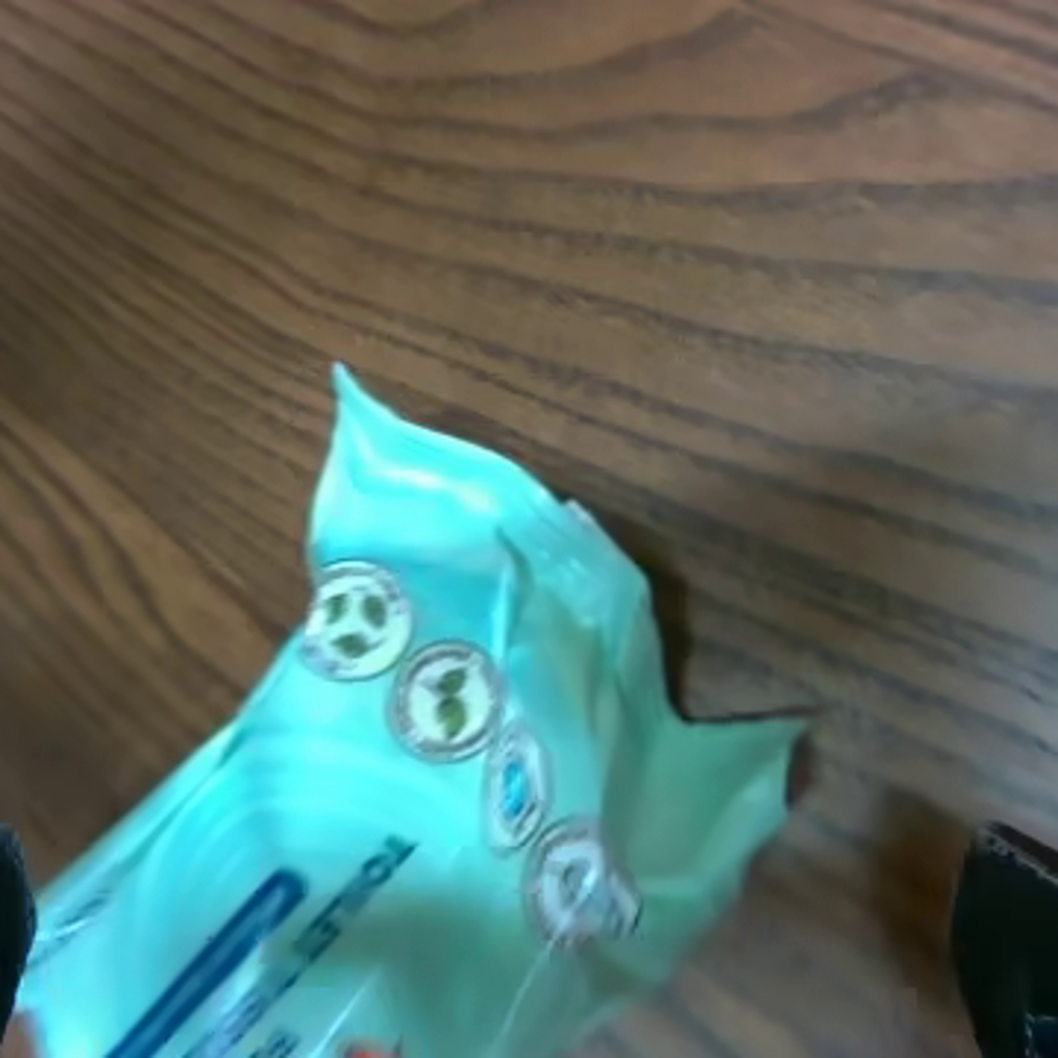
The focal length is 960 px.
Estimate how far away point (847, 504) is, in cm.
12.9
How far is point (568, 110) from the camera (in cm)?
15.6
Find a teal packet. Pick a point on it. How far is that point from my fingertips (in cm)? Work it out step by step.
Where the fingertips would meet: pixel (483, 874), depth ~ 9.5 cm
Teal packet: pixel (430, 865), depth ~ 10.7 cm
Ahead = object depth - fingertip depth = 10.7 - 9.5 = 1.2 cm
Right of the fingertips ~ -0.6 cm
Down from the fingertips ~ 0.4 cm
Straight-line distance = sqrt(ahead**2 + right**2 + down**2) = sqrt(1.2**2 + (-0.6)**2 + 0.4**2) = 1.4 cm
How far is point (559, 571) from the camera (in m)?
0.118
